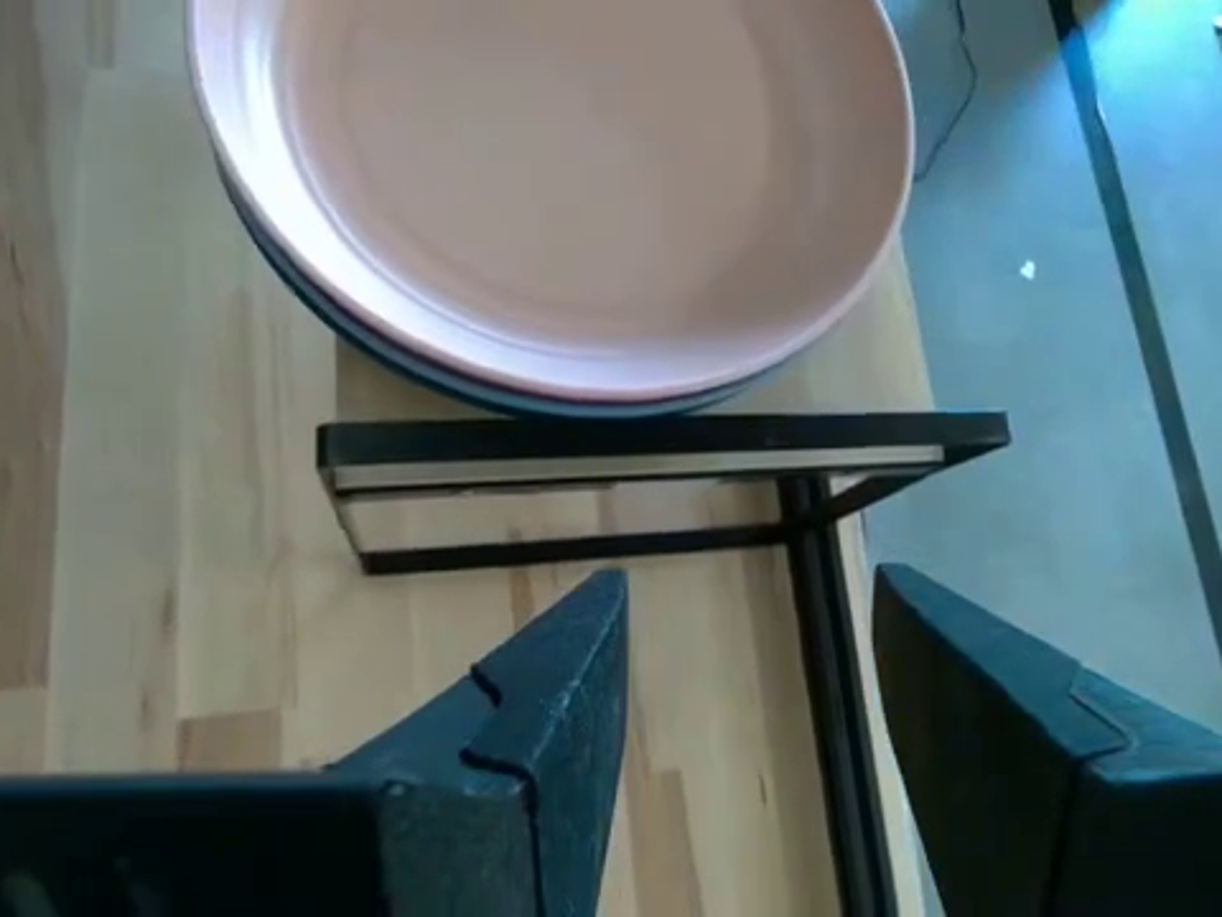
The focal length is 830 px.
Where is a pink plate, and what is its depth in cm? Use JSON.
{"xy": [579, 182], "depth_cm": 24.6}
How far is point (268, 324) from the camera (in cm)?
37.5
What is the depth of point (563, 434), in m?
0.22
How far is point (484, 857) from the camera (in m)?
0.05
